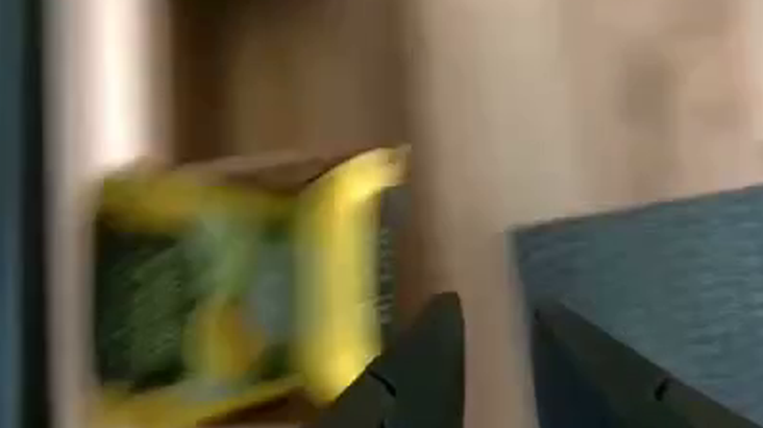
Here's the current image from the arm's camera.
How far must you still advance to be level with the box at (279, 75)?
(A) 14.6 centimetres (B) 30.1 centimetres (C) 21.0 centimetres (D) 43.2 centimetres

A

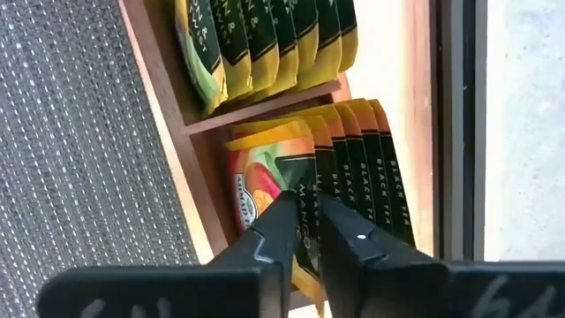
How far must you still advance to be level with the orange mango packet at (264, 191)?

0.6 centimetres

